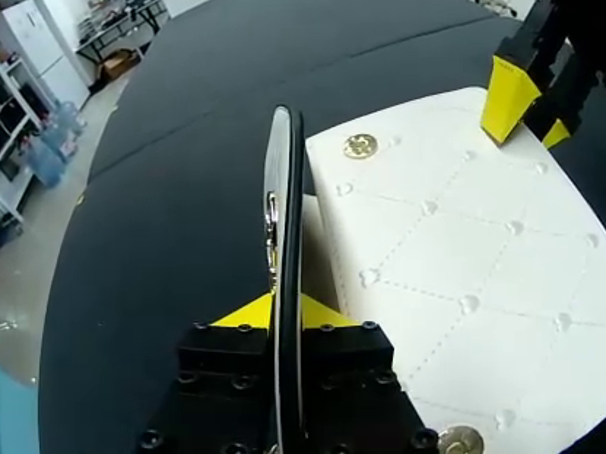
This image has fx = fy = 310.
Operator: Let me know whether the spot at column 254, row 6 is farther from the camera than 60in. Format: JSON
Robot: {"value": false}
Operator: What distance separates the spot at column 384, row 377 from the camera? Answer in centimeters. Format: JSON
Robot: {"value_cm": 7.4}
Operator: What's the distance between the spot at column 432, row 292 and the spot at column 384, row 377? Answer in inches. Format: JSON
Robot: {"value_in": 1.8}
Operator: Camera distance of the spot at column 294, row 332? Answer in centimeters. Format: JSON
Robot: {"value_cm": 8.0}
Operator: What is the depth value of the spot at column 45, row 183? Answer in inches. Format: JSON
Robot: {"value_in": 87.9}
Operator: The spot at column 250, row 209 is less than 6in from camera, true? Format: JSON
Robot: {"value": false}
